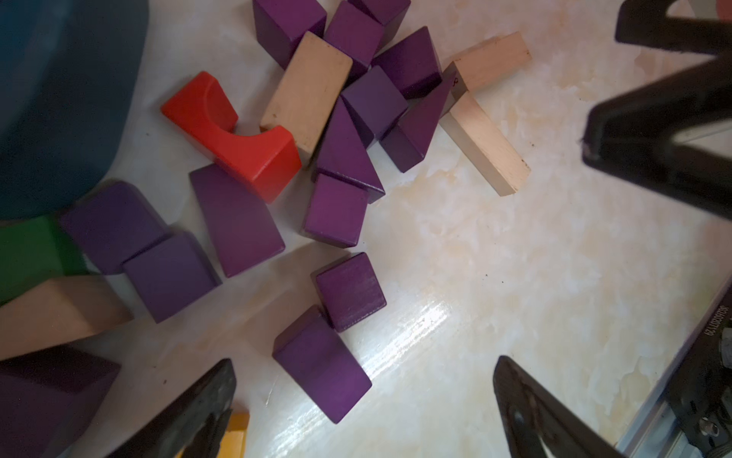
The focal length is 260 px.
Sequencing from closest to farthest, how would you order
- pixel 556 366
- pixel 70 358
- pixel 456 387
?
pixel 70 358, pixel 456 387, pixel 556 366

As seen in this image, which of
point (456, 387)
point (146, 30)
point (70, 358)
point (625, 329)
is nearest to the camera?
point (70, 358)

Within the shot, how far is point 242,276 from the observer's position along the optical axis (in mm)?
143

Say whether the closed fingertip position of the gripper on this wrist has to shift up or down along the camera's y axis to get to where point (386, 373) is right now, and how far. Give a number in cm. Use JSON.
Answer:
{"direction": "down", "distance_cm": 3.7}

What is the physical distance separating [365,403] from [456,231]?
121 millimetres

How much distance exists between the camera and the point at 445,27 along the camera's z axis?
203 millimetres

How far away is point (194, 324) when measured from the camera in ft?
0.439

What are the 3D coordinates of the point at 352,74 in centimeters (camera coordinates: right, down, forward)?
(-0.6, -8.5, 15.5)

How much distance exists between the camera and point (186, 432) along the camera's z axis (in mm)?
71

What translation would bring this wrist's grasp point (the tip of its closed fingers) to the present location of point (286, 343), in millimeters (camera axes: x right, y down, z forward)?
(-37, 4, 30)

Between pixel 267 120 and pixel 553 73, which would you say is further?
pixel 553 73

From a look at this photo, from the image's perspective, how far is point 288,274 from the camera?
15.0 cm

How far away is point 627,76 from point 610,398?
289mm

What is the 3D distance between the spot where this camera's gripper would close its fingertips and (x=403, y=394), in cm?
8.7

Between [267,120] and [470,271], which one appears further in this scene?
[470,271]

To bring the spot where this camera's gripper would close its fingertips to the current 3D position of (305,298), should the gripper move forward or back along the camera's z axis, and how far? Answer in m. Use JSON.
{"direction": "forward", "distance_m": 0.056}

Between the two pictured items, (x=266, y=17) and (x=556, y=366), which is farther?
(x=556, y=366)

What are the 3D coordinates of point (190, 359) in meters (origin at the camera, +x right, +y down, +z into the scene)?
(-0.088, 0.065, 0.132)

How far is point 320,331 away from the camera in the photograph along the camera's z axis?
5.03 inches

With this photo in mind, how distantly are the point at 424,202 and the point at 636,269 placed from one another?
0.718 feet

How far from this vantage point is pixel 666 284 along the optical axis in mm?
242

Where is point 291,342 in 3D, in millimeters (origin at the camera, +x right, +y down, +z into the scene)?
(-34, 54, 124)

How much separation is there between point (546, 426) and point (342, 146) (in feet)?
0.418

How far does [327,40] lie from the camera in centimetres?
14.2

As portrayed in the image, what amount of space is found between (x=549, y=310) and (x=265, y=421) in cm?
21.2

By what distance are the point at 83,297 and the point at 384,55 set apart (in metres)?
0.193

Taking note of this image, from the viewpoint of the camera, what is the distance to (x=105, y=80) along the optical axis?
106 mm
